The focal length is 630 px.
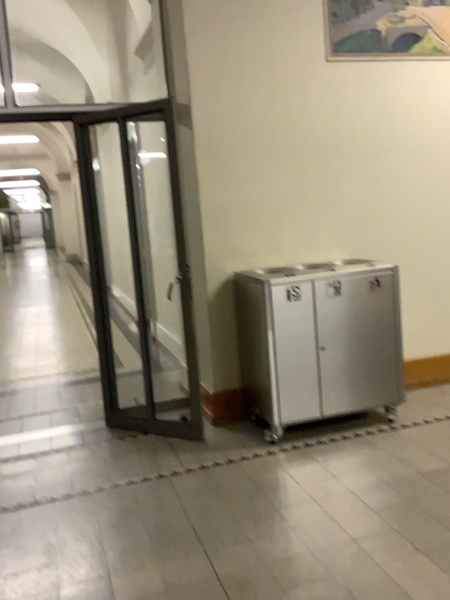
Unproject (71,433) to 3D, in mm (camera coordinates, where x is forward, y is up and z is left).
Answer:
(4307, -897, 1027)

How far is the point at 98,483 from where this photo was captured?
11.4ft

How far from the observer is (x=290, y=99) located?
4174 millimetres

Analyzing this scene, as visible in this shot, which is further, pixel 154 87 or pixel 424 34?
pixel 154 87

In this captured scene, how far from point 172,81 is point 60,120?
0.79 metres

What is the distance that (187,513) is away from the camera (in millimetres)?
3068

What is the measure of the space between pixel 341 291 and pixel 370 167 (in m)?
1.14

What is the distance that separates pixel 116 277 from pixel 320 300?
1443mm

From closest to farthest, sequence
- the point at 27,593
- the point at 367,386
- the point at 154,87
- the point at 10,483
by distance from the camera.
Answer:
1. the point at 27,593
2. the point at 10,483
3. the point at 367,386
4. the point at 154,87

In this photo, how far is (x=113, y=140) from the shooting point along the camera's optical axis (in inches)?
173

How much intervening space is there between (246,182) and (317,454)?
179 centimetres

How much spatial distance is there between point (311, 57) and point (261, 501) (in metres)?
2.85

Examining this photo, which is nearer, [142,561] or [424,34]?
[142,561]

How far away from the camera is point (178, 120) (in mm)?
4069

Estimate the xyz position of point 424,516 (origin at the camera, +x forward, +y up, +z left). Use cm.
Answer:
(281, -96, -88)

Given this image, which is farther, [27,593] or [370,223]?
[370,223]

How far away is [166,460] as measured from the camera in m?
3.74

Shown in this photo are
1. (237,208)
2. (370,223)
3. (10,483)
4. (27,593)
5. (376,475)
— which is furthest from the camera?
(370,223)

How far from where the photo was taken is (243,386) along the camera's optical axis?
4.34 meters

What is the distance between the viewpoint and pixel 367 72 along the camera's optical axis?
4.32m

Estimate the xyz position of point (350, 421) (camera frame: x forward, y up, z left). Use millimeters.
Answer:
(4008, -772, -793)

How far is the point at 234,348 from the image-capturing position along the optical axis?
14.1 ft

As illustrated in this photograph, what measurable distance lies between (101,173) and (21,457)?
1.93 m
